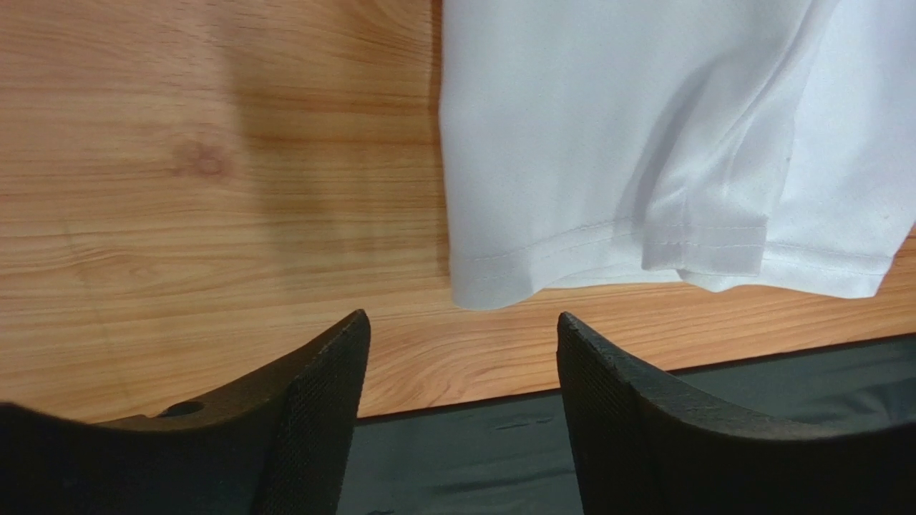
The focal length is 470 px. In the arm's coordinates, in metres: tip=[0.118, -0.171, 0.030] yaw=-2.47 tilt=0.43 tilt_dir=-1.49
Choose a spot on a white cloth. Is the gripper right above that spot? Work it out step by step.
White cloth: pixel (678, 131)
Where the gripper would land: (447, 285)
Offset right in the image ≈ 0.085 m
Offset up in the image ≈ 0.050 m
Image right, in the arm's axes = (cos(yaw), sin(yaw)) = (cos(-2.47), sin(-2.47)) = (-0.783, -0.622)
Image up, in the arm's axes = (-sin(yaw), cos(yaw)) = (0.622, -0.783)
Move = offset right * image right + offset up * image up = 0.085 * (-0.783, -0.622) + 0.050 * (0.622, -0.783) = (-0.035, -0.092) m
Goal = tip + move = (0.118, -0.171) + (-0.035, -0.092) = (0.083, -0.263) m
Length of the move = sqrt((-0.035)^2 + (-0.092)^2) = 0.098 m
Lined up (within 0.02 m)? 0.098 >= 0.02, so no
